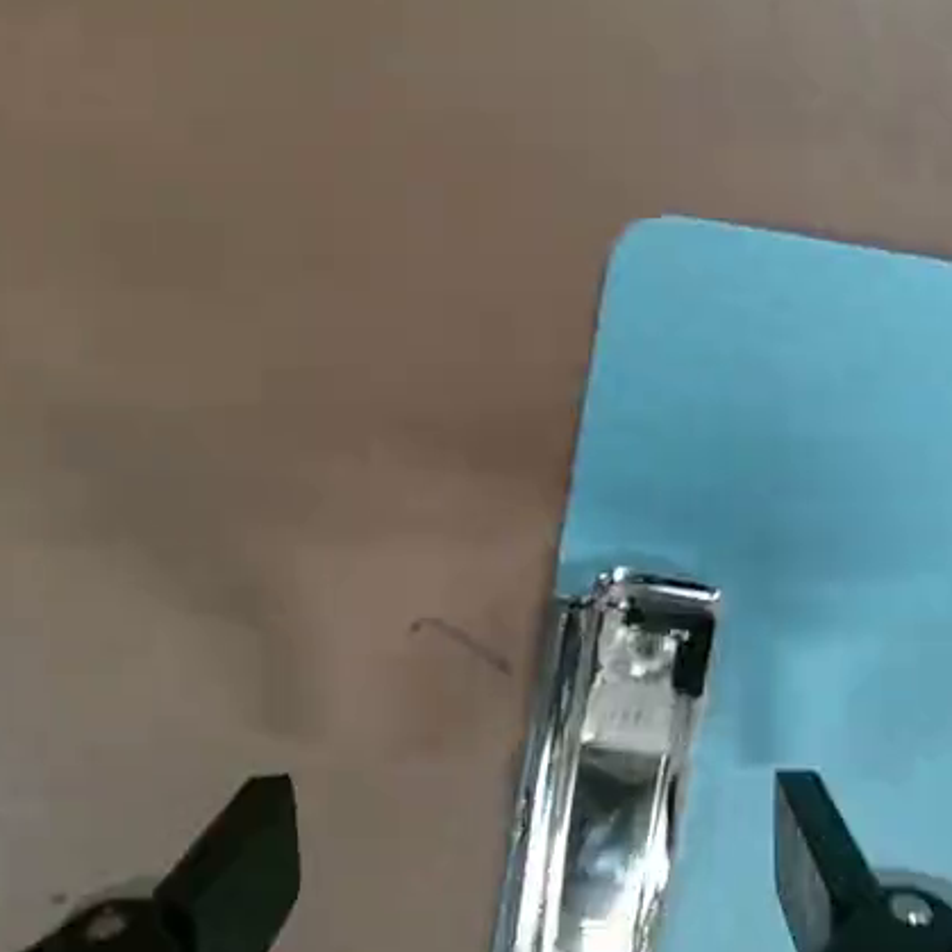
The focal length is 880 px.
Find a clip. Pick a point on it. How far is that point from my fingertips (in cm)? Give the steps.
Where the fingertips would meet: at (543, 784), depth ≈ 15.6 cm
Clip: at (623, 782), depth ≈ 16.0 cm
Forward = object depth - fingertip depth = 16.0 - 15.6 = 0.4 cm
Right of the fingertips ≈ 1.4 cm
Down from the fingertips ≈ 0.1 cm
Total distance = sqrt(forward^2 + right^2 + down^2) = sqrt(0.4^2 + 1.4^2 + 0.1^2) = 1.5 cm
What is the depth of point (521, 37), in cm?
14.2
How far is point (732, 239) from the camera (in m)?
0.15
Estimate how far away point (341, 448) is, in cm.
15.4
